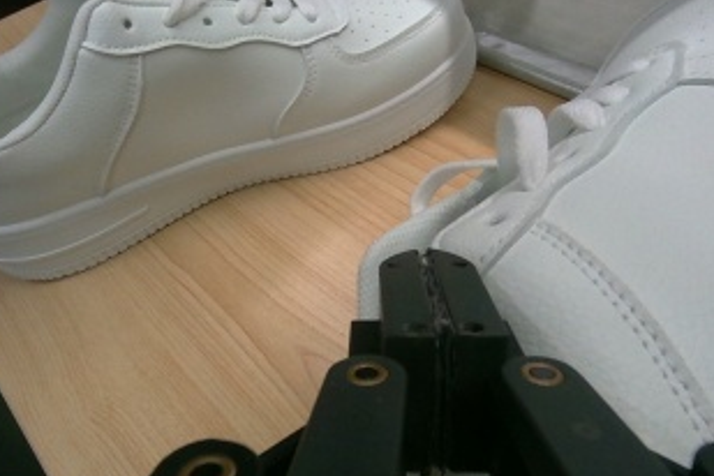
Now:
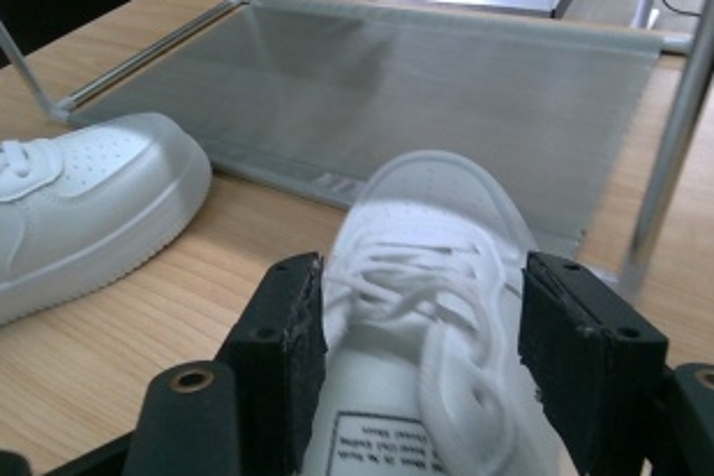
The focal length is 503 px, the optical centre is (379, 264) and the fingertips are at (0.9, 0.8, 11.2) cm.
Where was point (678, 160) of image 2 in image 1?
out of view
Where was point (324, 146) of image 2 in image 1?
[587, 29]
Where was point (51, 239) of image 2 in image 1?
[326, 98]
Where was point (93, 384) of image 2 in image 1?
[349, 266]
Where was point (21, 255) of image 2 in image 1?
[293, 111]
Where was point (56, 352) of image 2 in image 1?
[307, 225]
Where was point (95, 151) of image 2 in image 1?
[376, 7]
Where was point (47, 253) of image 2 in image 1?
[317, 113]
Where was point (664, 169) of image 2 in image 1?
out of view
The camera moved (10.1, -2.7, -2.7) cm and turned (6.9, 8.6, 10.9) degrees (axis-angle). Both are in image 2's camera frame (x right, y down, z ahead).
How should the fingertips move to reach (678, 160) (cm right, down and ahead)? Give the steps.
In image 1: out of view, so can't triangulate
Depth ~ 19.0 cm
Right of the camera = (x - centre x) * depth / focal length = (678 - 379) * 19.0 / 503 = 11.3 cm
Down from the camera = (y - centre y) * depth / focal length = (160 - 264) * 19.0 / 503 = -3.9 cm
From the fingertips = (right, down, depth) - fingertips = (11.3, -3.9, 19.0) - (0.9, 0.8, 11.2) = (10.4, -4.7, 7.8) cm
Between the fingers? no
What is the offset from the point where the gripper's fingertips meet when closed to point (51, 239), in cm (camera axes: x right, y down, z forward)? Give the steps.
In image 1: (326, 98)
Lens distortion: small
Without the rotation = (326, 98) rotated by (-6.9, -8.6, -10.9) degrees = (226, 179)
Parallax in x = 226 - 51 = 175 px
Pixels from centre = 226 - 379 = -153 px
Depth = (focal length * move right - pixels from centre * move ahead) / parallax = (503 * 10.1 - (-153) * (-2.7)) / 175 = (5080.3 - 413.1) / 175 = 4667.2 / 175 = 26.7 cm
Right of the camera = (x - centre x) * depth / focal length = (51 - 379) * 26.7 / 503 = -17.4 cm
Down from the camera = (y - centre y) * depth / focal length = (239 - 264) * 26.7 / 503 = -1.3 cm
From the fingertips = (right, down, depth) - fingertips = (-17.4, -1.3, 26.7) - (0.9, 0.8, 11.2) = (-18.3, -2.1, 15.5) cm
Between the fingers? no
